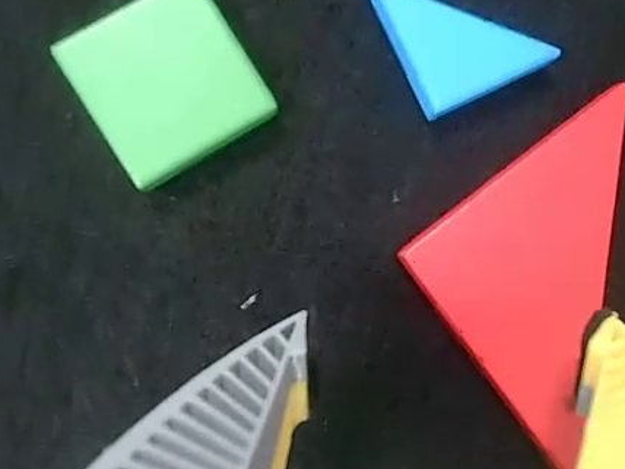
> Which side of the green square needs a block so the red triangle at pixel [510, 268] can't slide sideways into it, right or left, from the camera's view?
right
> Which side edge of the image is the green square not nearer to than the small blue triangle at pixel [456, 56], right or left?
right
